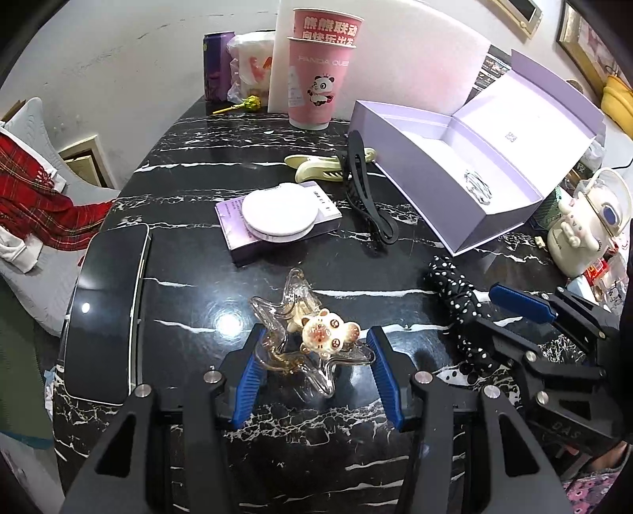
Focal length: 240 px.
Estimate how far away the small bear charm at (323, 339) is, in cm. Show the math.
Actual size ≈ 1.7 cm
Endpoints: (317, 353), (336, 314)
Size in the image = √((336 - 317)² + (353 - 314)²) = 43 px
Distance from the camera = focal length × actual size / size in the image = 240 × 1.7 / 43 = 9.5 cm
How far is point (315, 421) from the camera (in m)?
0.119
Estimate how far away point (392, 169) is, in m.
0.249
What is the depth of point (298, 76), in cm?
23.1
